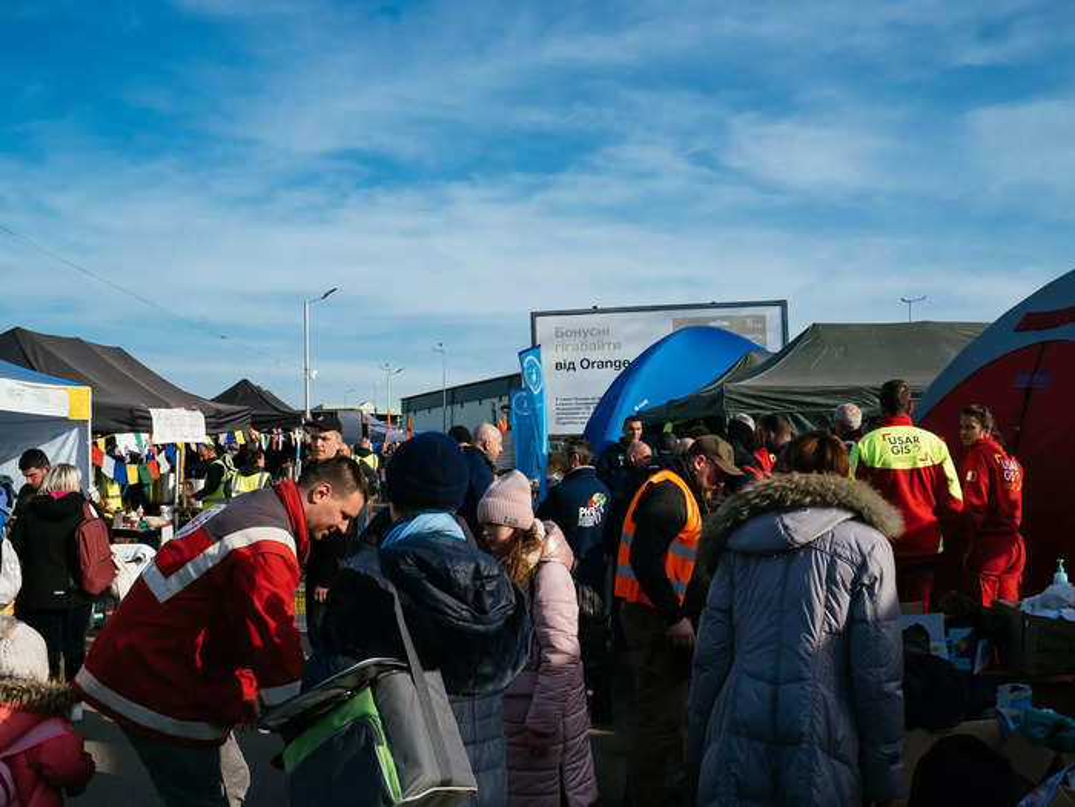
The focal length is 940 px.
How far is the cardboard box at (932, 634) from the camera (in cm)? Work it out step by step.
Edges: (902, 629), (945, 629)
Real size ≈ 19.9 cm
Size in pixels = 945 - 902 = 43 px
Distance = focal length × real size / size in pixels = 940 × 19.9 / 43 = 435.0 cm
